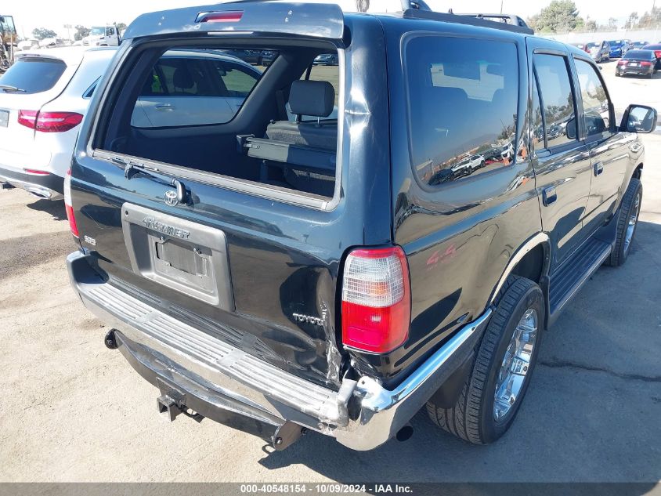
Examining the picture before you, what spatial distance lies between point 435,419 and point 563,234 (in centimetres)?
143

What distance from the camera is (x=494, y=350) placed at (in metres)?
2.44

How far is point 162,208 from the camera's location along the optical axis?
219 cm

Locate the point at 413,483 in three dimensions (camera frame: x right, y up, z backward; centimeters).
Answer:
(40, -114, -252)

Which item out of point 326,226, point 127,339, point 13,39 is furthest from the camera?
point 13,39

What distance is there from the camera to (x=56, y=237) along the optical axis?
5607mm

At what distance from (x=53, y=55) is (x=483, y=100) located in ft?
17.4

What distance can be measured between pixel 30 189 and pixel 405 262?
202 inches

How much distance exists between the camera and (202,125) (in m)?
3.50

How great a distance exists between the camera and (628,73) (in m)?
30.5

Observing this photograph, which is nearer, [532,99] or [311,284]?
[311,284]

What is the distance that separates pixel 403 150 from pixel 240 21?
0.84 metres

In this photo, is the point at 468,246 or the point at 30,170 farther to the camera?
the point at 30,170

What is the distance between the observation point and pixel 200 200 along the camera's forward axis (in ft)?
6.81

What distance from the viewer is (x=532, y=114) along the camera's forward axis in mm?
2688

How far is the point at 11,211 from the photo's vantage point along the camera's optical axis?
6427 millimetres

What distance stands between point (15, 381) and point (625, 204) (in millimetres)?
5014

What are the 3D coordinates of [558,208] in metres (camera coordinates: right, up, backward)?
(1.30, 0.23, -2.99)

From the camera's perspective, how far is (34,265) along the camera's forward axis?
4873mm

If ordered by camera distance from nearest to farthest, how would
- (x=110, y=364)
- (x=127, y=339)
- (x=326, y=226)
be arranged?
1. (x=326, y=226)
2. (x=127, y=339)
3. (x=110, y=364)

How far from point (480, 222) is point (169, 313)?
4.82 feet

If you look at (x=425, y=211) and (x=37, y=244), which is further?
(x=37, y=244)

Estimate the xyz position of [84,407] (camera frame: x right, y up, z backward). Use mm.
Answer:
(-1418, -923, -3005)
